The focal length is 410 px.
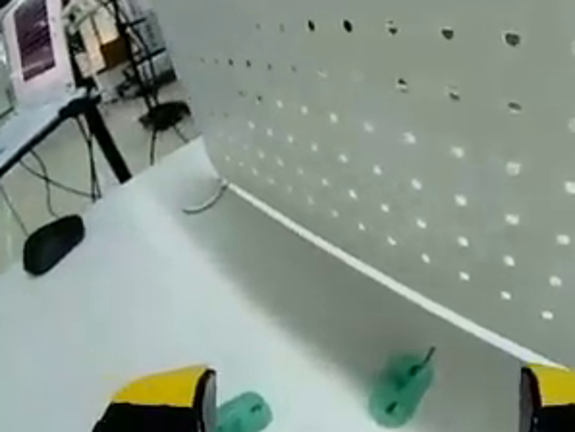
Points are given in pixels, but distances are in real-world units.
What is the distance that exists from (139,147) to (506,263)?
3.00 m

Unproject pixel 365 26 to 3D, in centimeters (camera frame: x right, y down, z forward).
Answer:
(3.0, -7.9, 15.4)

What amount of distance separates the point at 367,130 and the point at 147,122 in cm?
339.5

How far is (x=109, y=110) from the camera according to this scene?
13.368 feet

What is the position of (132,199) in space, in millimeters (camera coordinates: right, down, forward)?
(-201, -18, 499)

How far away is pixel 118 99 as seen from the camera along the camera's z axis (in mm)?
4330

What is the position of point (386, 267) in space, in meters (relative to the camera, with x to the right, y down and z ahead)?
(0.064, 0.034, 0.262)

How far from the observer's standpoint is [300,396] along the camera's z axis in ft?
0.76

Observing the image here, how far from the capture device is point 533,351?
18.7 centimetres

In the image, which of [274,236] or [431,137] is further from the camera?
[274,236]

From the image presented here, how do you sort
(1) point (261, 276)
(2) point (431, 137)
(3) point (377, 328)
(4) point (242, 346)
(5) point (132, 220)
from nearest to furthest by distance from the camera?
(2) point (431, 137) < (3) point (377, 328) < (4) point (242, 346) < (1) point (261, 276) < (5) point (132, 220)

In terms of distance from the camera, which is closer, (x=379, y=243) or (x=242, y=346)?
(x=379, y=243)

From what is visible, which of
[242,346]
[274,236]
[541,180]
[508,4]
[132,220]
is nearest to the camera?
[508,4]

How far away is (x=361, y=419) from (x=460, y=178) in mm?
142

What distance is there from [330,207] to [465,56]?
162 mm

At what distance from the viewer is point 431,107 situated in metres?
0.15

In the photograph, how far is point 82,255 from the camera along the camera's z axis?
434 mm

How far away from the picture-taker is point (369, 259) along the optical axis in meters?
0.27

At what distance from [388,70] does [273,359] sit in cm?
19.1

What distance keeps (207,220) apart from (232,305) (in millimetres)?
125

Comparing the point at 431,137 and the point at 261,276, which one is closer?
the point at 431,137

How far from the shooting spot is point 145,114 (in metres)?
3.48

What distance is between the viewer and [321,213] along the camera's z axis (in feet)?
0.96
